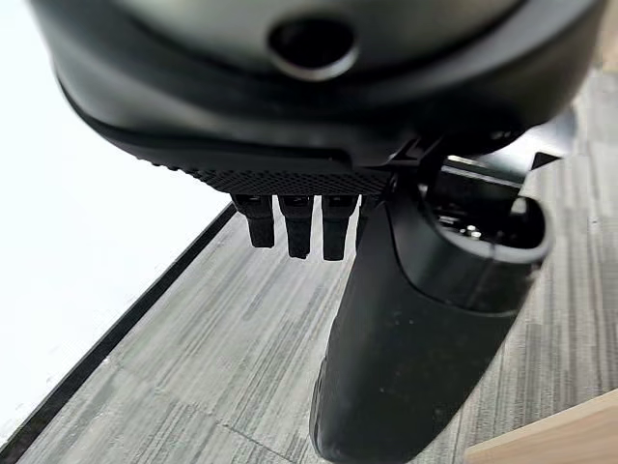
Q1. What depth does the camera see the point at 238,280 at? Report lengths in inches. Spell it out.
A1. Thirty-one inches

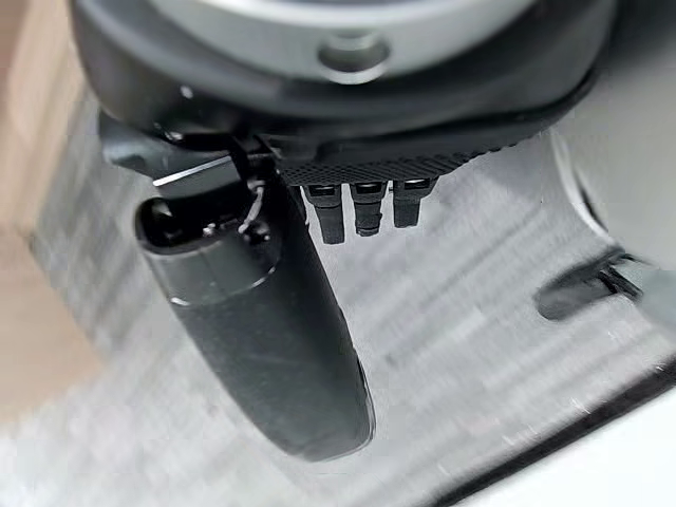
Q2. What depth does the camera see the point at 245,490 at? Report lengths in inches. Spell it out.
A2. Forty inches

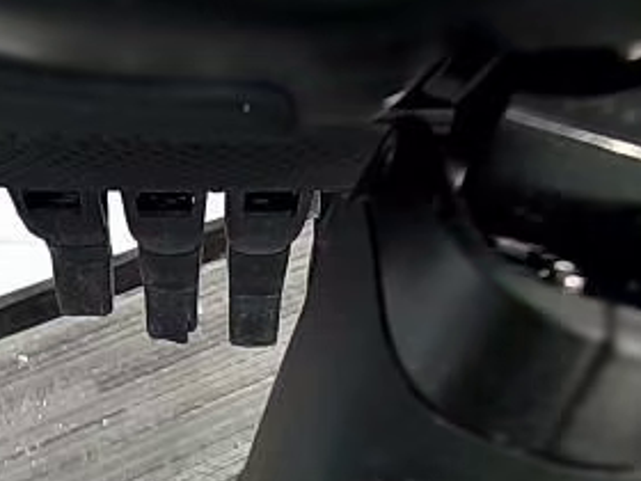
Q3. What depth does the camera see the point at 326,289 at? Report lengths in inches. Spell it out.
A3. Three inches

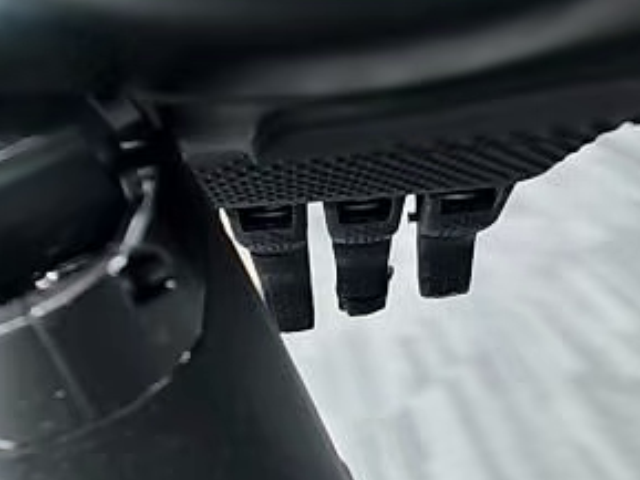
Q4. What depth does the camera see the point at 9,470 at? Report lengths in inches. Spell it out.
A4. Two inches

